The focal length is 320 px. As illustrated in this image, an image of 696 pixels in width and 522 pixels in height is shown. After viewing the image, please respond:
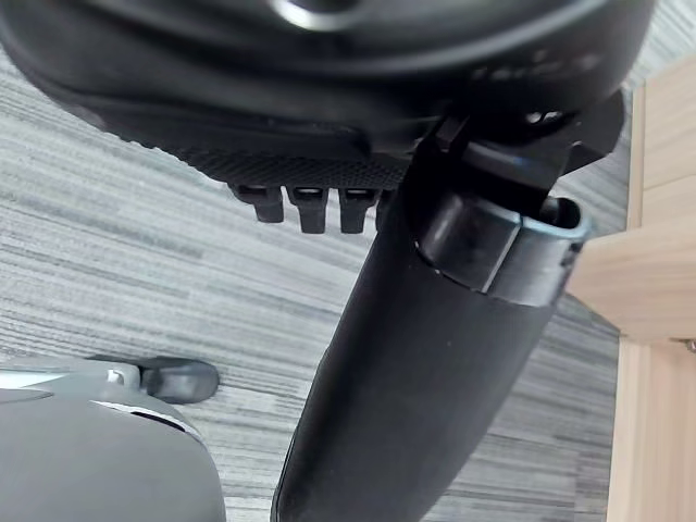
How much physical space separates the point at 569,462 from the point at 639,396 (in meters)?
0.262

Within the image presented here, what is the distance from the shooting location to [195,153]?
0.219ft

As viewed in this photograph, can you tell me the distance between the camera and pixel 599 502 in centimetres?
81.7

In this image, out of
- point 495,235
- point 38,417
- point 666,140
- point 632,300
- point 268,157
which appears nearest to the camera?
point 495,235

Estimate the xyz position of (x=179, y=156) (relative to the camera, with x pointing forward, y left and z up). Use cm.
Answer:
(6.8, 3.8, 2.5)

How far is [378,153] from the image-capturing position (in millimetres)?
60

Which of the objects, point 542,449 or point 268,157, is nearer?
point 268,157

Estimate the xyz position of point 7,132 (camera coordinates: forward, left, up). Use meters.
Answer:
(0.460, 0.515, 0.211)

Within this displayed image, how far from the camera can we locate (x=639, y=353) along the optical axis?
86.2 centimetres

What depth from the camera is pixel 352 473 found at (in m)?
0.063

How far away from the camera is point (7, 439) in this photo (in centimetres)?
14.0

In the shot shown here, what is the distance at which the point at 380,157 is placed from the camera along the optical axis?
0.206ft

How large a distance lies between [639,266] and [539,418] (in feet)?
1.323

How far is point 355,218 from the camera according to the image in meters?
0.125

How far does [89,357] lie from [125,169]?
29.1 cm

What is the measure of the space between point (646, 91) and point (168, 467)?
152.4 centimetres

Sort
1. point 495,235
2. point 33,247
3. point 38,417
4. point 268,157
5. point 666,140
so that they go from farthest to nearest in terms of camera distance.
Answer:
point 666,140 → point 33,247 → point 38,417 → point 268,157 → point 495,235

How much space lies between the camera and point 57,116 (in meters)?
0.485

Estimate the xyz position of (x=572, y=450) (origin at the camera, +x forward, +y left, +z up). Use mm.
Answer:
(802, -525, -431)

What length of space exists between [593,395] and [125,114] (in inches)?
42.35

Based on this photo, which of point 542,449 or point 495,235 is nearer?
point 495,235

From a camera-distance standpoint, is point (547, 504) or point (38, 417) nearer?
point (38, 417)

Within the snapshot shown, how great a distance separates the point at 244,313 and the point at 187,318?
0.282 feet
